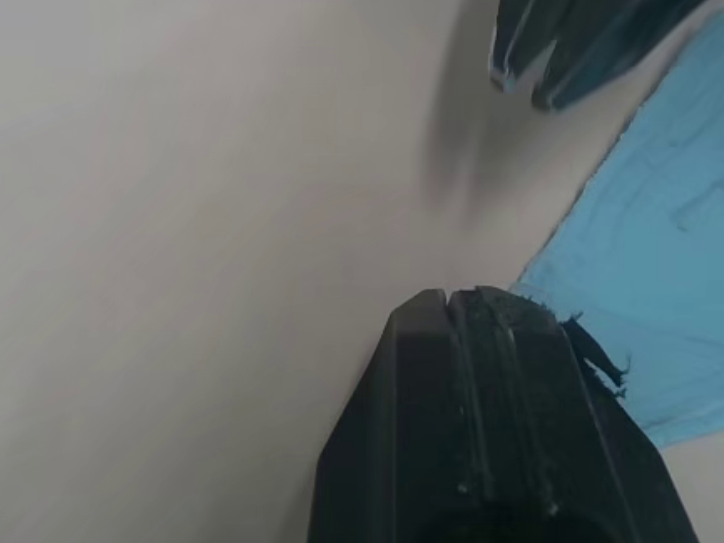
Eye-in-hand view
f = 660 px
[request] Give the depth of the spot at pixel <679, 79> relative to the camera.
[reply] Estimated at 4.6in.
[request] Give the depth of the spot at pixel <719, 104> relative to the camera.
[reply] Estimated at 4.5in.
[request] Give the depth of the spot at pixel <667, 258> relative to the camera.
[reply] Estimated at 3.9in.
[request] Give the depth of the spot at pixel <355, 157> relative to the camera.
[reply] Estimated at 5.1in.
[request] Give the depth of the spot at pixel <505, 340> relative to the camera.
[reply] Estimated at 2.7in.
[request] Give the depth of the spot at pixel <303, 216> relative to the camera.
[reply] Estimated at 4.8in.
